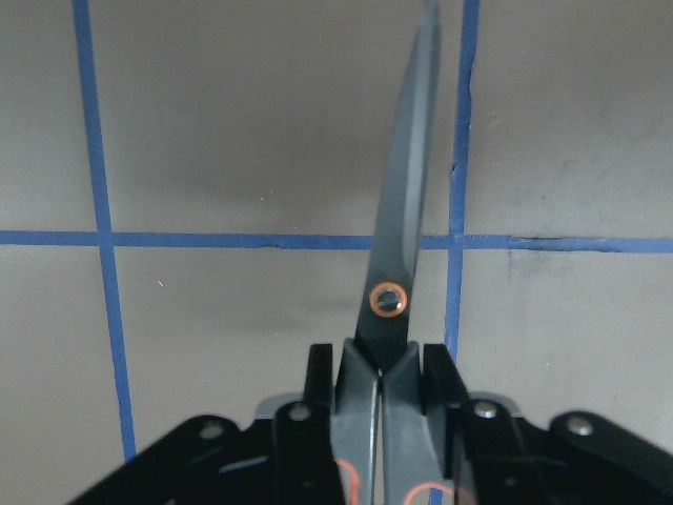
Q: In this picture, how far from the camera is the spot at x=558, y=378? A rough figure will do.
A: about 0.36 metres
Q: How much distance lies between the spot at x=566, y=486 and the spot at x=345, y=389, point to point? A rough figure will do.
A: about 0.06 metres
Q: Could you check which is nearer to the camera, the spot at x=345, y=389 or the spot at x=76, y=410?
A: the spot at x=345, y=389
